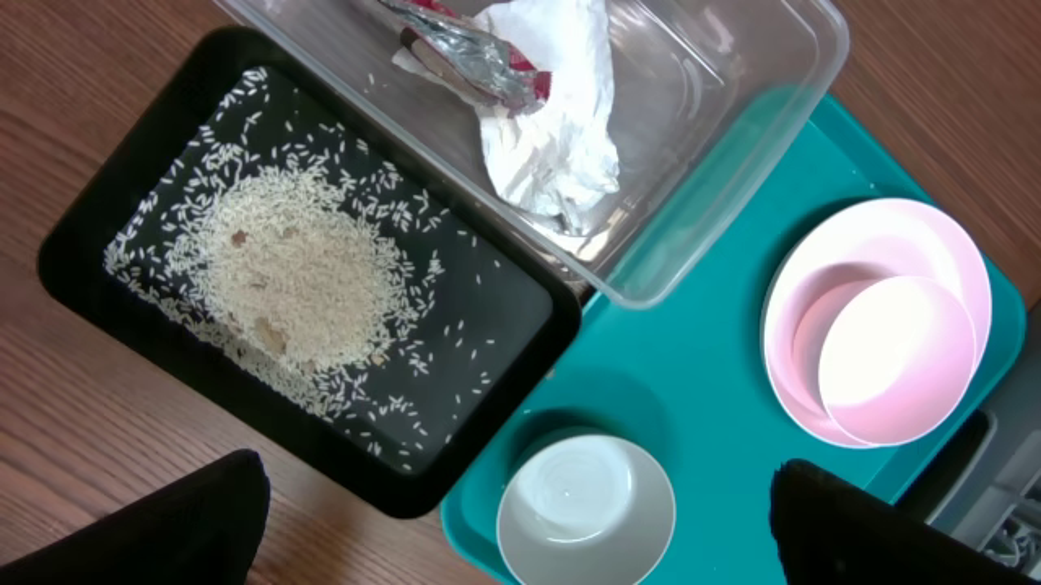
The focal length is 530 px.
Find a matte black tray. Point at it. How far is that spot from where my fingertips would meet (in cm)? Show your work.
Where the fingertips would meet: pixel (517, 481), depth ≈ 9.5 cm
Matte black tray: pixel (496, 303), depth ≈ 36.3 cm
Forward = object depth - fingertip depth = 36.3 - 9.5 = 26.8 cm
Right of the fingertips ≈ -1.7 cm
Down from the fingertips ≈ -2.8 cm
Total distance = √(forward² + right² + down²) = √(26.8² + (-1.7)² + (-2.8)²) = 27.0 cm
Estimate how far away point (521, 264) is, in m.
0.360
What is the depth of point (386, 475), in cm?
37.0
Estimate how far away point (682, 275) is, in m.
0.265
